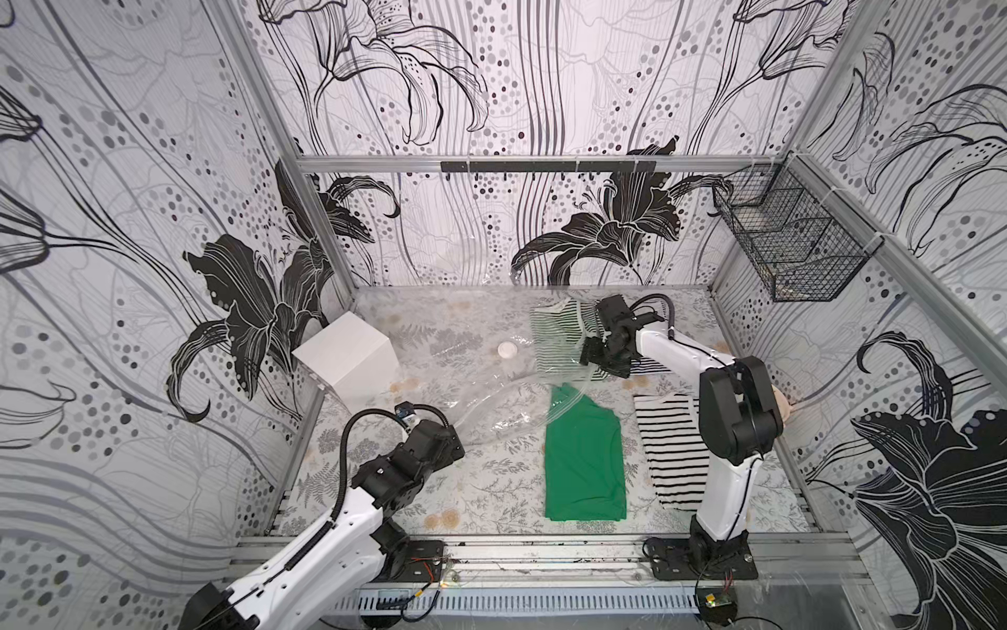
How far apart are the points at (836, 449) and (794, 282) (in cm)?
39.3
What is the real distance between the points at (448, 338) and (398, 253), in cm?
31.5
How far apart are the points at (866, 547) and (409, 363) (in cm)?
106.6
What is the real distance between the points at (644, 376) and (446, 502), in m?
0.586
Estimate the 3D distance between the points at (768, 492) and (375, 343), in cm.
94.9
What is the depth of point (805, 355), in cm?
90.1
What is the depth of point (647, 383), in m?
1.005
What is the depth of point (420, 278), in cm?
124.4
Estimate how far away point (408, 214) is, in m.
1.067
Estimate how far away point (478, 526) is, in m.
0.799
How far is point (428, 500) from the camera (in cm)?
83.1
